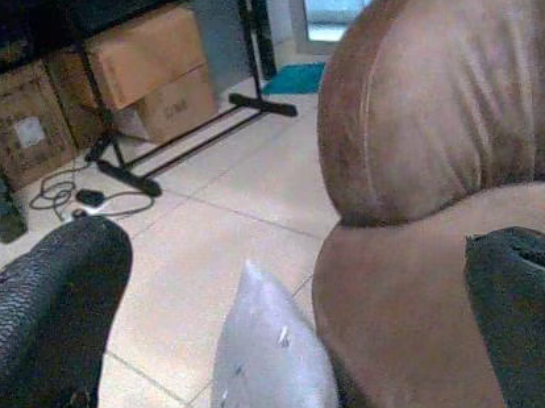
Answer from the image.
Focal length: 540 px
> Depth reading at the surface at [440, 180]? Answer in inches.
30.9 inches
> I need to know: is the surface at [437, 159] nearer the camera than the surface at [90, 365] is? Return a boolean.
False
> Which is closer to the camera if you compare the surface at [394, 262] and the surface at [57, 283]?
The surface at [57, 283]
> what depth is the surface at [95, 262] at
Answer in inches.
3.3 inches
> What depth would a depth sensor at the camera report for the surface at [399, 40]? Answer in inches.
28.8 inches
